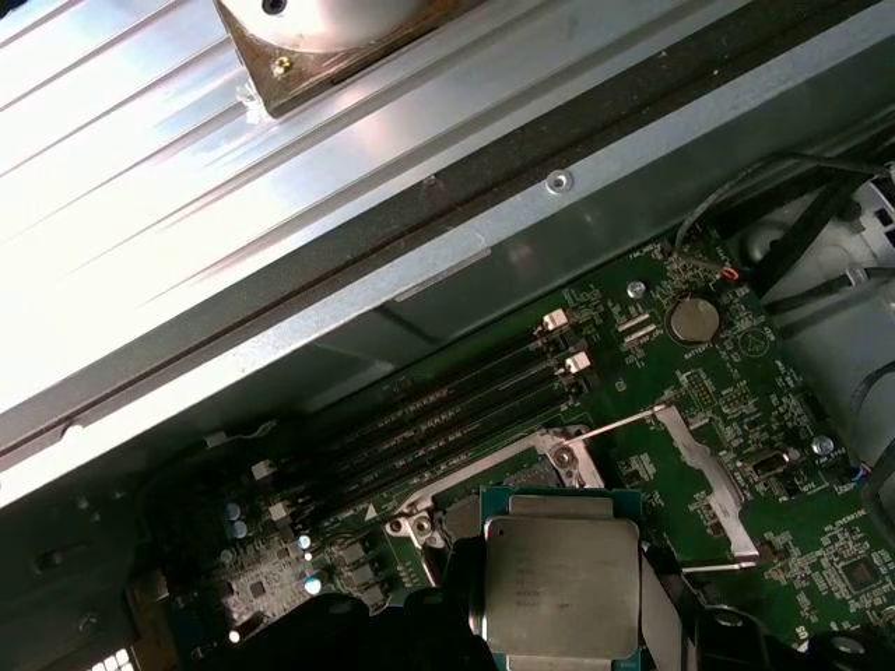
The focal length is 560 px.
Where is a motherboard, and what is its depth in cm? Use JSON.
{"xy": [648, 378], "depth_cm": 24.4}
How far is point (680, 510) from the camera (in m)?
0.24
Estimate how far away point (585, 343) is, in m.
0.24
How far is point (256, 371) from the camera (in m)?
0.12
